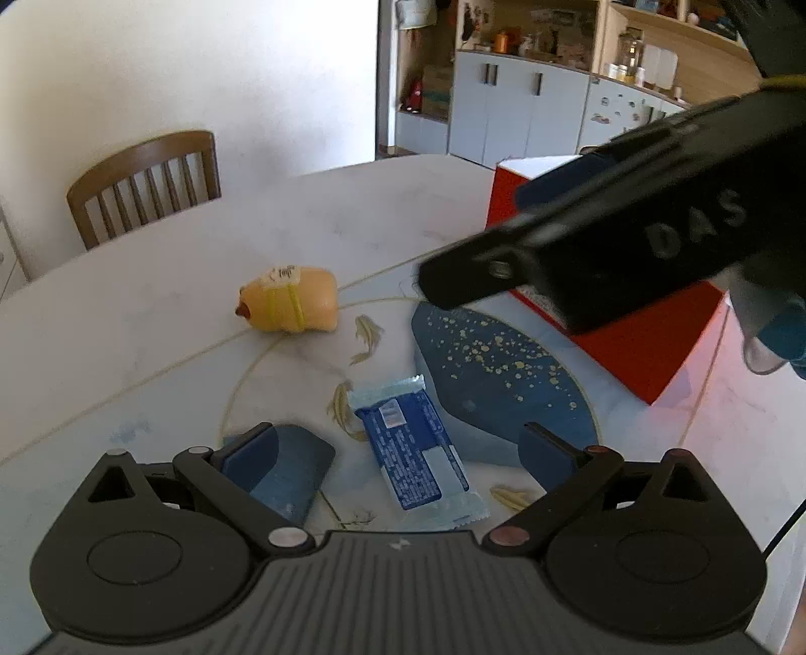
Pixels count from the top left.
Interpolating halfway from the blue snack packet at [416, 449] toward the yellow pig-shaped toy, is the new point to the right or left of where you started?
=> left
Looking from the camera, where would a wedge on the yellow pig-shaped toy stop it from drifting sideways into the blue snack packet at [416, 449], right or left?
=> right
